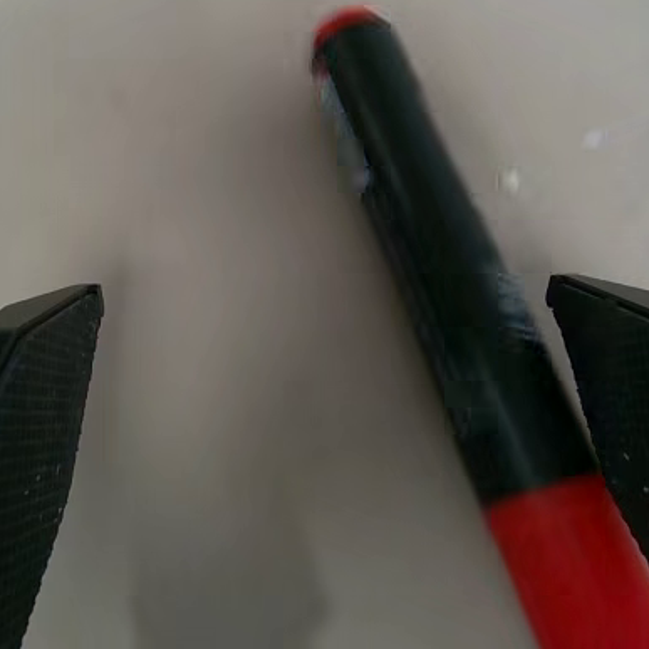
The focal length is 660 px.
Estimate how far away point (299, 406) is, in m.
0.104
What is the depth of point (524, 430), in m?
0.091
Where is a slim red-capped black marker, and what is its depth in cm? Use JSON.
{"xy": [587, 589], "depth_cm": 8.2}
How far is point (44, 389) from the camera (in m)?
0.077
